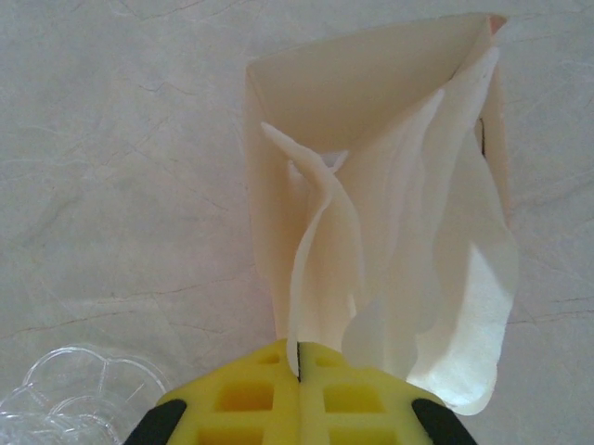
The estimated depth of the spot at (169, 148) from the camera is 19 centimetres.
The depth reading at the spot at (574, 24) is 18 centimetres.
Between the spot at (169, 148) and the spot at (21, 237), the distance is 9 centimetres.
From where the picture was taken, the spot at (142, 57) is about 19 centimetres away.
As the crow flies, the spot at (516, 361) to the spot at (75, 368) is 22 centimetres.
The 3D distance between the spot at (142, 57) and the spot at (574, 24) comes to 22 centimetres.
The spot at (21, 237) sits 19 centimetres from the camera.
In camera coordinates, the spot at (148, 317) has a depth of 18 centimetres.
